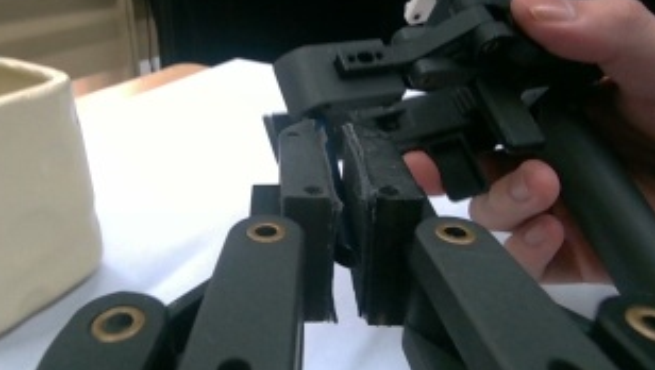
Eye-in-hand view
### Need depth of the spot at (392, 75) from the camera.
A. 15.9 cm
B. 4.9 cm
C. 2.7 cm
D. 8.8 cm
A.

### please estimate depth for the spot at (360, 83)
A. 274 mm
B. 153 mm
B.

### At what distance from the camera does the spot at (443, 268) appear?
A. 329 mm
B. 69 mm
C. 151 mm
B.

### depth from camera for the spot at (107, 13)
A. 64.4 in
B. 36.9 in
A.

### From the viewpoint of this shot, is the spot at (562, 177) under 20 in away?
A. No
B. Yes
B.

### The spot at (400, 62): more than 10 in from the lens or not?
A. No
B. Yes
A.

